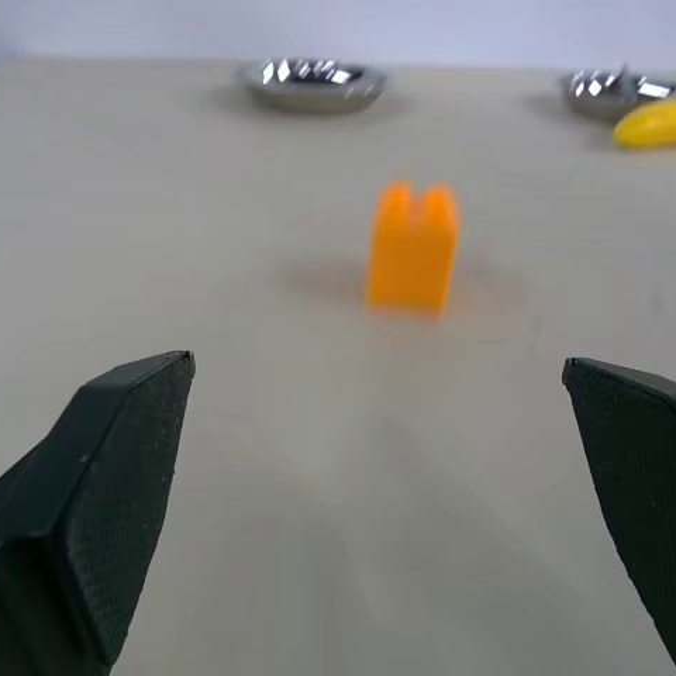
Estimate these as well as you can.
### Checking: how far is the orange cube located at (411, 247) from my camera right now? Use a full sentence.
In this image, the depth of the orange cube located at (411, 247) is roughly 22.2cm.

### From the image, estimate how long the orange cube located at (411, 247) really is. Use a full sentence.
Lengthwise, the orange cube located at (411, 247) comes in at around 5.1cm.

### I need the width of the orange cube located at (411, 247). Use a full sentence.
Width-wise, the orange cube located at (411, 247) comes in at 3.4cm.

